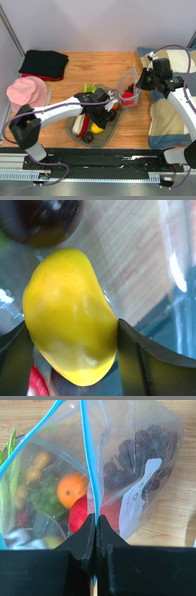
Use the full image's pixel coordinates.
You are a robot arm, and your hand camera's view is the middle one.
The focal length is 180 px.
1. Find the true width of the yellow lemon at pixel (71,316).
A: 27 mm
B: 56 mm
B
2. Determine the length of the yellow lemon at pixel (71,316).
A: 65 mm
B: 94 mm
B
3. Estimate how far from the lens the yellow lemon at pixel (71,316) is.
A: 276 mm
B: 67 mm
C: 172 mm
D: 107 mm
D
